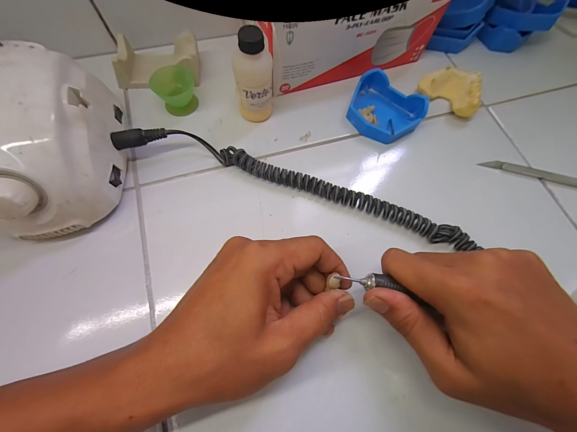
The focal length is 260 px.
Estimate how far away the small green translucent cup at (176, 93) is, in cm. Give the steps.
Endpoints: (176, 65), (176, 116)
Real size ≈ 5.5 cm
Size in pixels = 116 − 65 = 51 px
Depth = focal length × real size / size in pixels = 260 × 5.5 / 51 = 28.0 cm
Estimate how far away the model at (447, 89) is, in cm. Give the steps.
Endpoints: (416, 90), (481, 90)
Real size ≈ 7.4 cm
Size in pixels = 481 − 416 = 65 px
Depth = focal length × real size / size in pixels = 260 × 7.4 / 65 = 29.6 cm
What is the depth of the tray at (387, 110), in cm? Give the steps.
Endpoints: (359, 78), (424, 117)
Real size ≈ 8.3 cm
Size in pixels = √((424 − 359)² + (117 − 78)²) = 76 px
Depth = focal length × real size / size in pixels = 260 × 8.3 / 76 = 28.4 cm
